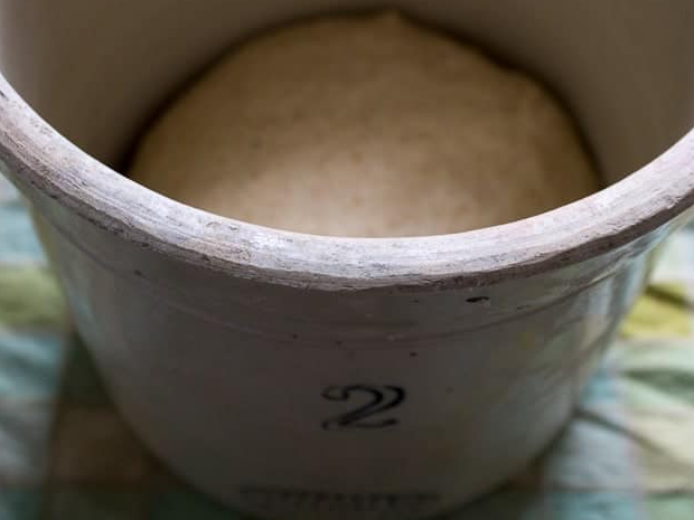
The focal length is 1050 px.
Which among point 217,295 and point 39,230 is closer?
point 217,295

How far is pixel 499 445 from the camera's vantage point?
18.1 inches

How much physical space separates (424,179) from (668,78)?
0.12m

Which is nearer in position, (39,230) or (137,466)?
(39,230)

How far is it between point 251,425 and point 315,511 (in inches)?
3.9

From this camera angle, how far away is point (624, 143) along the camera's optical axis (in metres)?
0.49

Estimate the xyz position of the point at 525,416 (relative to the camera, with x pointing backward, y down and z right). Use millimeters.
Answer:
(-441, 66, 75)

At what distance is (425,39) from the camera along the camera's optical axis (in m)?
0.56

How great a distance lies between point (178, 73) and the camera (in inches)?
21.6

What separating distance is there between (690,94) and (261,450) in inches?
8.8

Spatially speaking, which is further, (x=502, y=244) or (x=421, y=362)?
(x=421, y=362)

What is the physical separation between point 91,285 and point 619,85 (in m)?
0.26

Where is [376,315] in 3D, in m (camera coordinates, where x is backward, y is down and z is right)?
(-0.30, 0.02, 0.01)

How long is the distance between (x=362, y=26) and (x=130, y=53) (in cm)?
12

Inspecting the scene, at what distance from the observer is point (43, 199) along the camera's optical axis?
0.31 metres

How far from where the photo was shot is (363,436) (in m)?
0.41

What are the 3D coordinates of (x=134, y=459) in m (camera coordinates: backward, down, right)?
(-0.53, 0.10, -0.11)

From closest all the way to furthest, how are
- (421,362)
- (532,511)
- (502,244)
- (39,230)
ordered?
(502,244)
(421,362)
(39,230)
(532,511)

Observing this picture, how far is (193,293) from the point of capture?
12.4 inches

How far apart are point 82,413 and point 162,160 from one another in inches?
5.5

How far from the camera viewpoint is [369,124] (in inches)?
20.7

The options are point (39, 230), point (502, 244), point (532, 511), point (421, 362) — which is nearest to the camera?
point (502, 244)

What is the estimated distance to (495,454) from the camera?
18.4 inches
